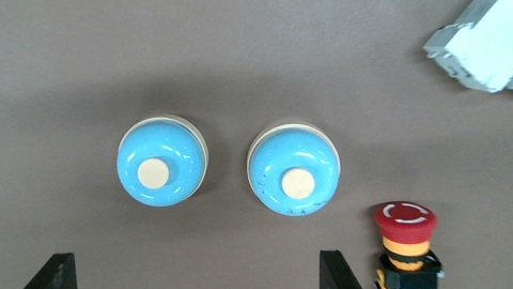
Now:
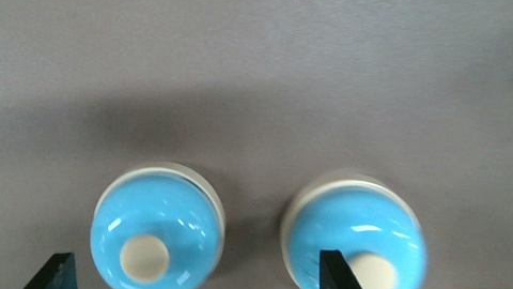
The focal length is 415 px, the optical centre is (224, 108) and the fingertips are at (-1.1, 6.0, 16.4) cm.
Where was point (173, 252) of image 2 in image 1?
[172, 170]
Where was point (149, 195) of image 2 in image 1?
[155, 135]
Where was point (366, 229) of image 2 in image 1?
[298, 154]
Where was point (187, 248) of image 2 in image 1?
[181, 168]
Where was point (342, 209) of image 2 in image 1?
[285, 142]
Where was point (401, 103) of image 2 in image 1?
[328, 71]
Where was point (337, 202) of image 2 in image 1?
[282, 138]
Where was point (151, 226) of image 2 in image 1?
[157, 154]
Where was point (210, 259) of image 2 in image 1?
[197, 176]
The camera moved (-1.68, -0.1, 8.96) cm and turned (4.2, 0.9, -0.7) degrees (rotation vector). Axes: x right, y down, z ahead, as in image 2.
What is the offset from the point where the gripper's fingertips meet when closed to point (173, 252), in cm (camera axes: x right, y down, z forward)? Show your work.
Same point in image 1: (172, 170)
Lens distortion: small
Without the rotation = (172, 170) rotated by (-4.2, -0.9, 0.7) degrees = (164, 201)
Shift in y = 201 - 252 = -51 px
Pixels from centre = 201 - 108 = 93 px
Depth = (focal length × move down - pixels from centre × move ahead) / shift = (415 × (-0.1) - 93 × 8.96) / (-51) = (-41.5 - 833.28) / (-51) = -874.78 / (-51) = 17.2 cm
Right of the camera = (x - centre x) × depth / focal length = (173 - 224) × 17.2 / 415 = -2.1 cm
Down from the camera = (y - centre y) × depth / focal length = (252 - 108) × 17.2 / 415 = 6.0 cm
From the fingertips = (right, down, depth) - fingertips = (-2.1, 6.0, 17.2) - (-1.1, 6.0, 16.4) = (-1.0, 0.0, 0.8) cm
Would closing now pinch that exact spot? maybe
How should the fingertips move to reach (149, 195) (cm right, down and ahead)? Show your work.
Same point in image 1: (155, 135)
Lens distortion: small
Without the rotation = (155, 135) rotated by (-4.2, -0.9, 0.7) degrees = (147, 165)
Shift in y = 165 - 195 = -30 px
Pixels from centre = 165 - 108 = 57 px
Depth = (focal length × move down - pixels from centre × move ahead) / shift = (415 × (-0.1) - 57 × 8.96) / (-30) = (-41.5 - 510.72) / (-30) = -552.22 / (-30) = 18.4 cm
Right of the camera = (x - centre x) × depth / focal length = (149 - 224) × 18.4 / 415 = -3.3 cm
Down from the camera = (y - centre y) × depth / focal length = (195 - 108) × 18.4 / 415 = 3.9 cm
From the fingertips = (right, down, depth) - fingertips = (-3.3, 3.9, 18.4) - (-1.1, 6.0, 16.4) = (-2.2, -2.1, 2.0) cm
Would closing now pinch that exact spot? no
